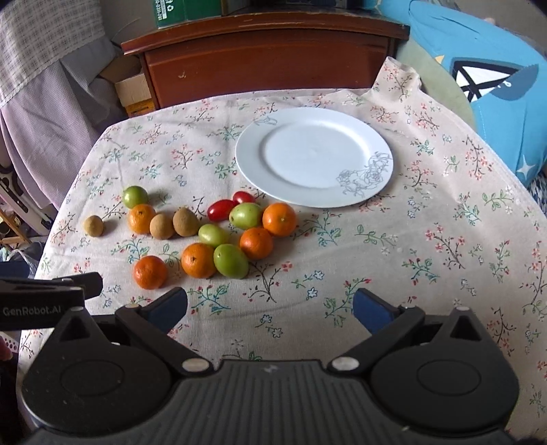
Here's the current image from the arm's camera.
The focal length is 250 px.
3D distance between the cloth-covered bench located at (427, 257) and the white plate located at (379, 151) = 157 millimeters
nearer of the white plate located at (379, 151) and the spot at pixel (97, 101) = The white plate located at (379, 151)
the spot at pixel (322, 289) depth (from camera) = 217 millimeters
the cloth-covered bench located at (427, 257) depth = 226 millimeters
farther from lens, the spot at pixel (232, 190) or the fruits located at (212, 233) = The spot at pixel (232, 190)
